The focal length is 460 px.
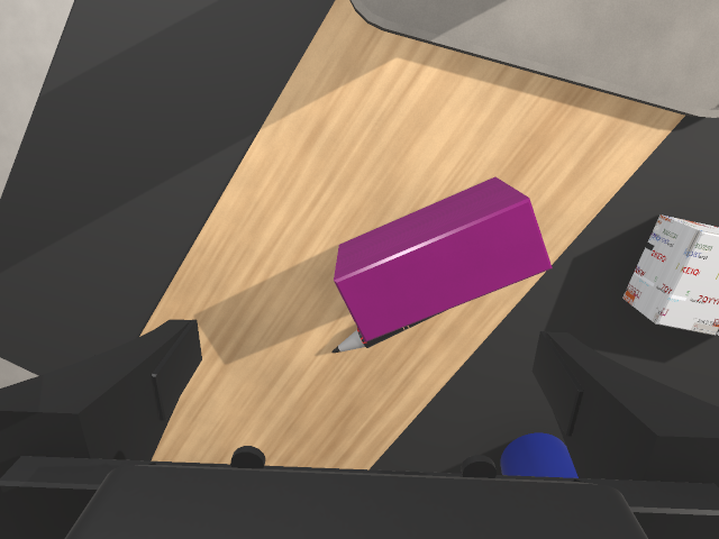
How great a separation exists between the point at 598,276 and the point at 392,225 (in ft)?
0.476

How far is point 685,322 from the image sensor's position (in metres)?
0.276

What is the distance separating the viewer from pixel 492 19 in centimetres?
24.9

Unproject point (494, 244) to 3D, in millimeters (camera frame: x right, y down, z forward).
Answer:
(68, -13, 231)

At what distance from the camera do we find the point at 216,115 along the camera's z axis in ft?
0.894

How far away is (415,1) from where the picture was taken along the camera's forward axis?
24.7 centimetres

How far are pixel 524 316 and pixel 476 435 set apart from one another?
0.105 m

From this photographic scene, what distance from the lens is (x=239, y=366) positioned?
332mm

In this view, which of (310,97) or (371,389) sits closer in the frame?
(310,97)

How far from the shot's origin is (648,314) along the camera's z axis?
28.4 centimetres

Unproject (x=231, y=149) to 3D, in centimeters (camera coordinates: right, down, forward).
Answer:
(-7.8, -7.3, 28.0)

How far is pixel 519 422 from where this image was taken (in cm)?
35.1

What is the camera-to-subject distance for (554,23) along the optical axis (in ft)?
0.819

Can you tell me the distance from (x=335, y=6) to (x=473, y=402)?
0.915 feet

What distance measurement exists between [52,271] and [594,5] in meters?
0.367

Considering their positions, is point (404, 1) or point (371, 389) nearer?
point (404, 1)

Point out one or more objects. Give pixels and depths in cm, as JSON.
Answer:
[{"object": "block", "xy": [439, 257], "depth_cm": 23.4}]

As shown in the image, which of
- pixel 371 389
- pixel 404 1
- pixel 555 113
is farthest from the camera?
pixel 371 389
